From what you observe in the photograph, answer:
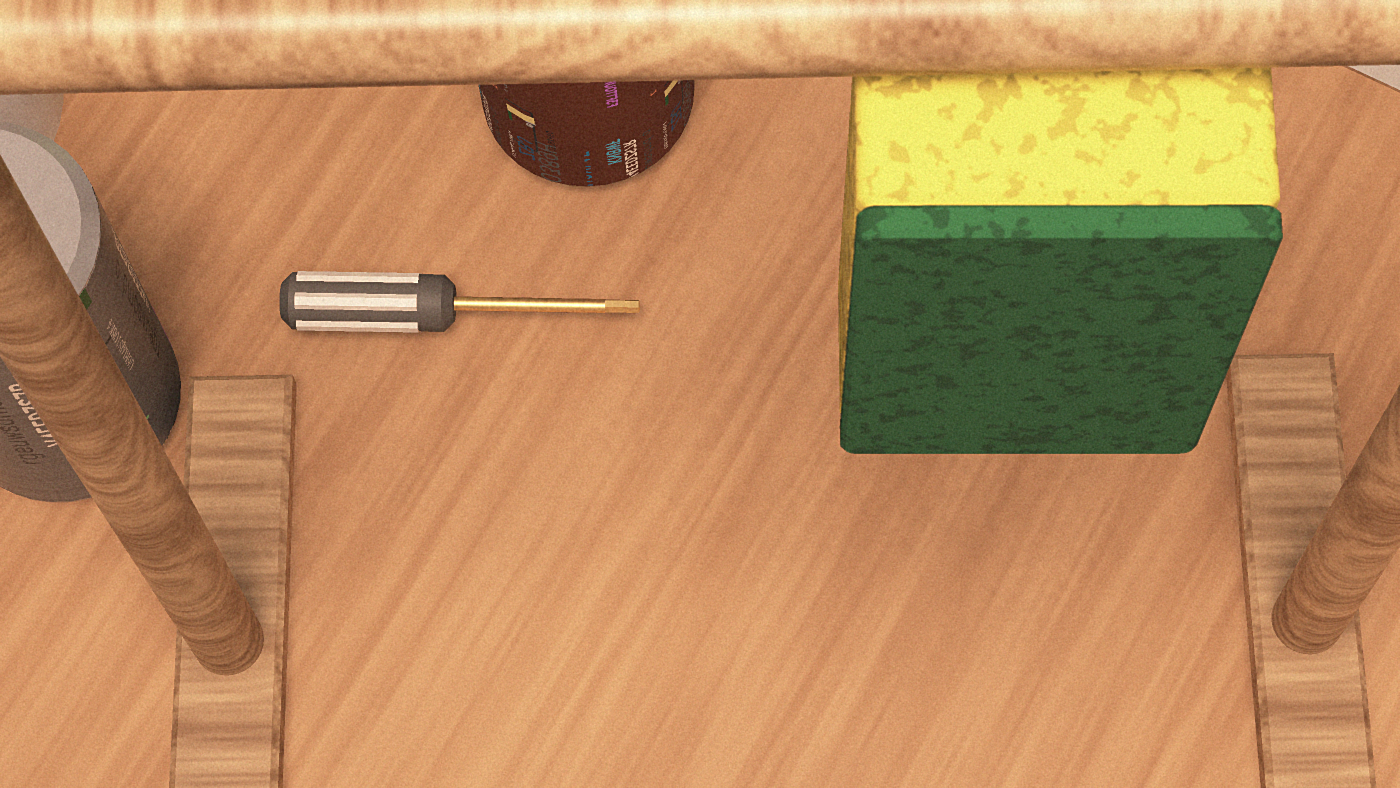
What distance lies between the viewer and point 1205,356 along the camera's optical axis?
53.6cm

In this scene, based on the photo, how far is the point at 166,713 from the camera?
83.2 centimetres

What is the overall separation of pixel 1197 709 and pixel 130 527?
30.7cm

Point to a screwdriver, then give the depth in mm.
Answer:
(403, 302), 856 mm

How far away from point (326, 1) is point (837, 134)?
42.5cm

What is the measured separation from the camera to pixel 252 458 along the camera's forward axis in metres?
0.846

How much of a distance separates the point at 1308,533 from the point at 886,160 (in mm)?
377

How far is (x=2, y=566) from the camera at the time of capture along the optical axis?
2.783 ft

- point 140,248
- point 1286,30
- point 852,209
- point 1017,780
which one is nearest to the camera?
point 1286,30

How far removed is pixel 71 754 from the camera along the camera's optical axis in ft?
2.718

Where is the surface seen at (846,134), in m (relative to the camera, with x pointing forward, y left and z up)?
(0.892, -0.044, 0.078)

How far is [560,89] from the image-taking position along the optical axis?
82.1 cm

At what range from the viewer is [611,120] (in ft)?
2.764

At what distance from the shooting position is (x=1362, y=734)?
81.2cm

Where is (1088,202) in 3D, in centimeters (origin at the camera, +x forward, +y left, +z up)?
(49.0, -6.4, 3.2)

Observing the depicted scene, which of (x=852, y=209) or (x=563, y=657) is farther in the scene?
(x=563, y=657)

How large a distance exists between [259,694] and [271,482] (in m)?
0.062

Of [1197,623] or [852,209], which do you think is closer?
[852,209]
